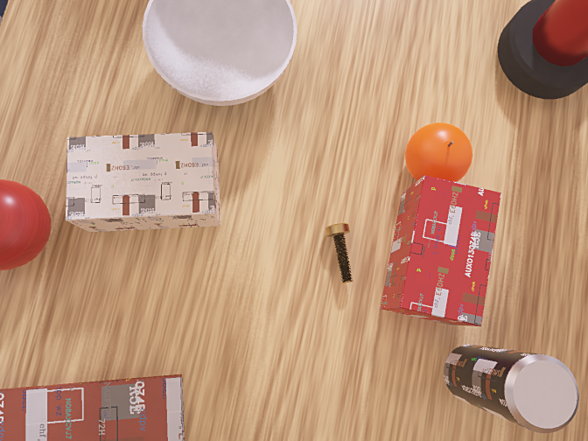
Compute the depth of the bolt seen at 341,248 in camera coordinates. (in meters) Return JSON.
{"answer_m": 0.487}
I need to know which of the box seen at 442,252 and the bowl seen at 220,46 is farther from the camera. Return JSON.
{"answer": "bowl"}
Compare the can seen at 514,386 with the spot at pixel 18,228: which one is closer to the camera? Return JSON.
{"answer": "can seen at 514,386"}
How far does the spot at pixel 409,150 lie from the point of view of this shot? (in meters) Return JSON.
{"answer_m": 0.486}
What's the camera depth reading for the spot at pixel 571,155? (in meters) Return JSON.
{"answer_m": 0.534}
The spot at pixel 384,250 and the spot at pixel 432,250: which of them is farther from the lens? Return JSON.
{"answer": "spot at pixel 384,250"}
